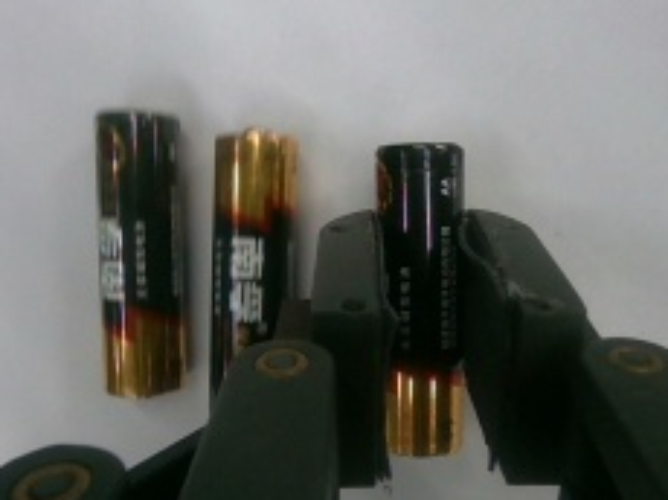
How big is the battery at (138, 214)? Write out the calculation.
Physical span ≈ 5.0 cm
Edge pixels: (136, 110), (144, 395)
Span in the image = √((144 - 136)² + (395 - 110)²) = 285 px
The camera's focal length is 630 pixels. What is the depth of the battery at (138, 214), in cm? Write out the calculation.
Depth = focal length · physical span / span in the image = 630 · 5.0 / 285 = 11.1 cm
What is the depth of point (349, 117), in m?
0.116
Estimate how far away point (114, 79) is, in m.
0.119
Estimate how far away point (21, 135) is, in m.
0.122
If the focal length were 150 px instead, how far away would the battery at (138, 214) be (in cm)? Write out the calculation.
Depth = focal length · physical span / span in the image = 150 · 5.0 / 285 = 2.6 cm
